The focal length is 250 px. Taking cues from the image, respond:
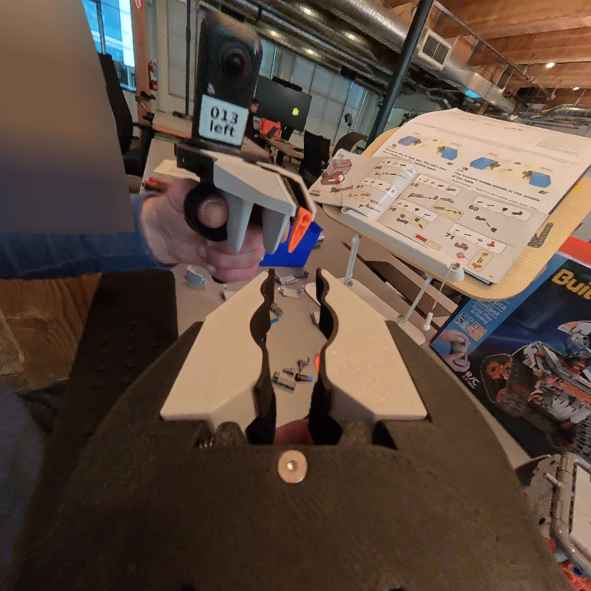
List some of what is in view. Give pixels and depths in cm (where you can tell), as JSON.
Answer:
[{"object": "kit box", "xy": [524, 361], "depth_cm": 34.2}, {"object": "blue bin", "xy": [300, 249]}]

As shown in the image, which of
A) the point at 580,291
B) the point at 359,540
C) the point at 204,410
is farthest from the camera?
the point at 580,291

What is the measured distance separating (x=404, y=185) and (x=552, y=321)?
28.0 cm

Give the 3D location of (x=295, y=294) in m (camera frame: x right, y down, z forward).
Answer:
(0.001, -0.002, 0.494)

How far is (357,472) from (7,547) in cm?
27.2

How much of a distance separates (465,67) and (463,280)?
22.469 ft

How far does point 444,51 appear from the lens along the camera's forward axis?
4.351 metres

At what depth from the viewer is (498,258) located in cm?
32.7

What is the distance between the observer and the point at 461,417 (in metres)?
0.063

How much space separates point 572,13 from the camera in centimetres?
303.4

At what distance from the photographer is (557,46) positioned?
3948 millimetres

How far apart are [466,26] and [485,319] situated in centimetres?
572.8

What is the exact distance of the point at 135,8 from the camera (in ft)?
10.573

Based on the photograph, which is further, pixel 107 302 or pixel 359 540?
pixel 107 302

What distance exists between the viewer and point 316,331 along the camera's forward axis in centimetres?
42.5

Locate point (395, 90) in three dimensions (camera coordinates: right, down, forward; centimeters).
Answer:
(39.5, -81.3, 98.1)

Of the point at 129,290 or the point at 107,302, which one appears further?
the point at 129,290

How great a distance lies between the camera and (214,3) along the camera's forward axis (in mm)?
4606
